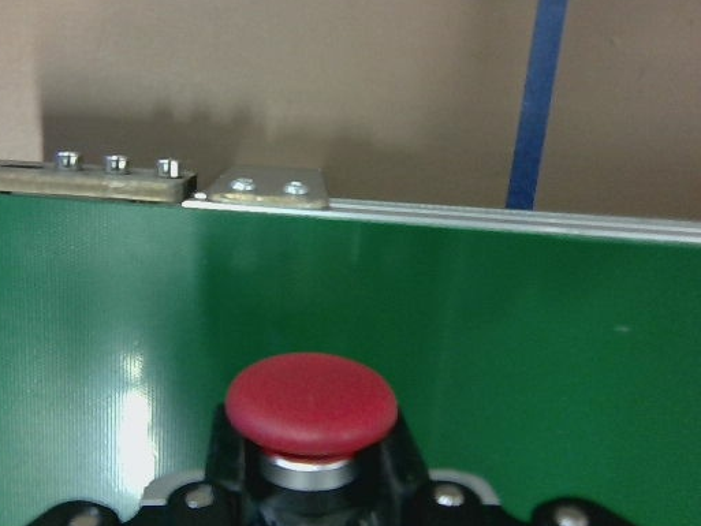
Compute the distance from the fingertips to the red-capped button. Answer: About 2.7cm from the red-capped button.
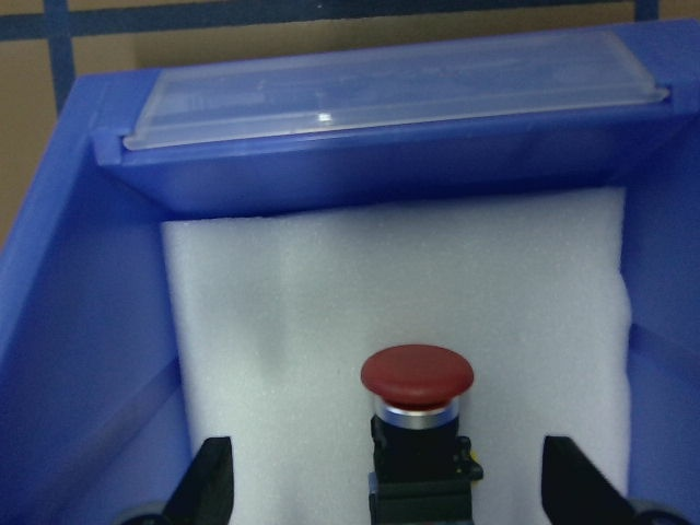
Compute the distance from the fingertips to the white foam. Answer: About 7.5cm from the white foam.
